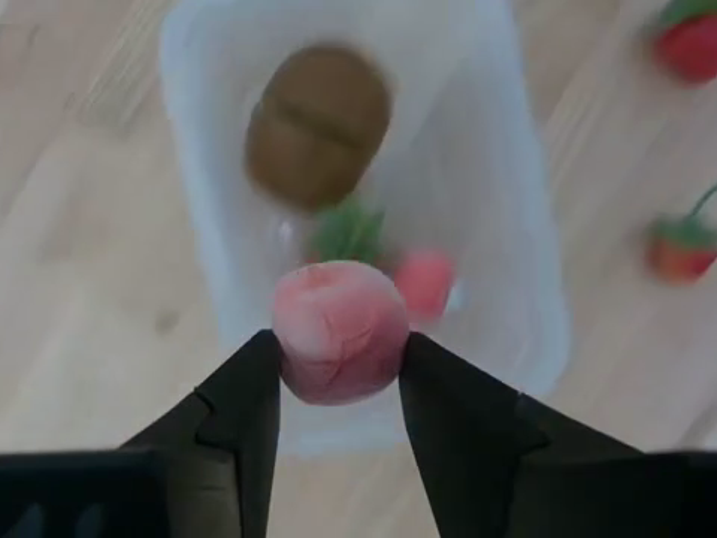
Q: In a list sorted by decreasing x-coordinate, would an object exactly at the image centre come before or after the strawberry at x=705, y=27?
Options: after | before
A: after
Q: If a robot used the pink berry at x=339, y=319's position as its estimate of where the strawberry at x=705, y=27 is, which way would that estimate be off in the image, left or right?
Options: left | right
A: left
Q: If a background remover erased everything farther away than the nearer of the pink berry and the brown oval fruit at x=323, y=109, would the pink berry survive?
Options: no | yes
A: yes
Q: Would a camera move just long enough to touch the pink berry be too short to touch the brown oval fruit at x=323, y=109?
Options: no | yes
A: yes
